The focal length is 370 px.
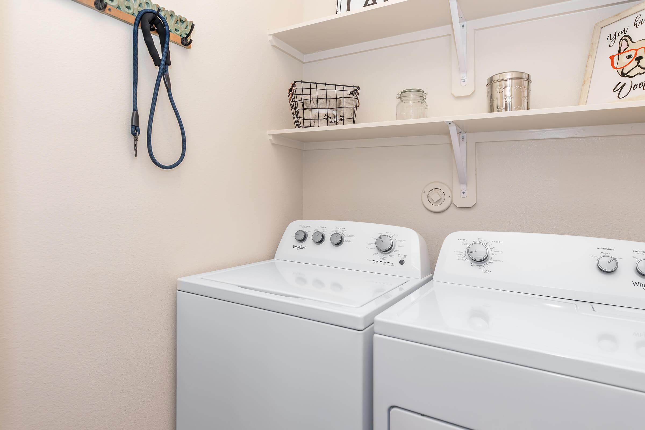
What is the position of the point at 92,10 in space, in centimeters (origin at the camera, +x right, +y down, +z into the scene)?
(-61, -54, 99)

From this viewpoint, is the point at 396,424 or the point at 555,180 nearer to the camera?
the point at 396,424

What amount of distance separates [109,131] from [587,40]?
1577mm

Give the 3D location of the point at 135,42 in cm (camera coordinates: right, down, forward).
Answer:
(-52, -48, 105)

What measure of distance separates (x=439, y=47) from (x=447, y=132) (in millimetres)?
373

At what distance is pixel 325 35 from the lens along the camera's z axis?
1.66 metres

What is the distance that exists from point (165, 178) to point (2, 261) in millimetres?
470

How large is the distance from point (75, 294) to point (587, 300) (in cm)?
136

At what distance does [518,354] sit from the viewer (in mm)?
689

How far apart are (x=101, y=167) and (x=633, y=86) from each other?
1.57 metres

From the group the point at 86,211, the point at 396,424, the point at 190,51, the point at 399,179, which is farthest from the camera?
the point at 399,179

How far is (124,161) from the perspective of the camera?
1063 millimetres

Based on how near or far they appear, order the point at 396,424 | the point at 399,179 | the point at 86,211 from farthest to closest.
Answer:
the point at 399,179
the point at 86,211
the point at 396,424

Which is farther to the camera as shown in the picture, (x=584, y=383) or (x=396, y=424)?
(x=396, y=424)

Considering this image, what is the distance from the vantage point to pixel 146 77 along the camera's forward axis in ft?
3.68

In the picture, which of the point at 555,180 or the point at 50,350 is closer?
the point at 50,350

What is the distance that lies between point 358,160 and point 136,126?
98cm

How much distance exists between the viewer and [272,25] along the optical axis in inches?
64.8

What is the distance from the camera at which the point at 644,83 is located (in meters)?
1.11

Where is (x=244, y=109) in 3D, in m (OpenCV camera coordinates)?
(-0.31, -0.42, 1.50)

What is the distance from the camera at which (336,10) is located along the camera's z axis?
174 cm

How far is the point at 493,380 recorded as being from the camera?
71cm

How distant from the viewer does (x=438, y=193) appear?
1.55 metres
